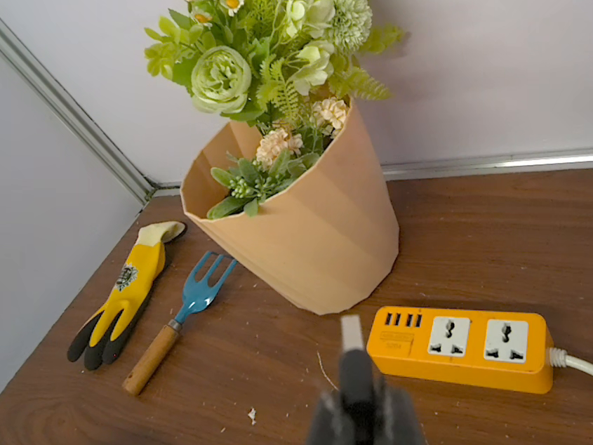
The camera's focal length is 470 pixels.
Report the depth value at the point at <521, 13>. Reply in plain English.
Approximately 41.3 cm.
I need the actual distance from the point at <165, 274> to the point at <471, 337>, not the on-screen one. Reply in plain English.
They're about 51.3 cm apart.
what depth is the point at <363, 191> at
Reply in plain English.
It's 47.1 cm away.
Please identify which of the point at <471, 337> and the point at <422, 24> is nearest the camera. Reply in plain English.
The point at <471, 337> is closer to the camera.
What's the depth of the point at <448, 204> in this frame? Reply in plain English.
55.6 cm from the camera.
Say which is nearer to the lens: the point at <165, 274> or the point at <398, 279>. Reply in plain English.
The point at <398, 279> is the nearer one.
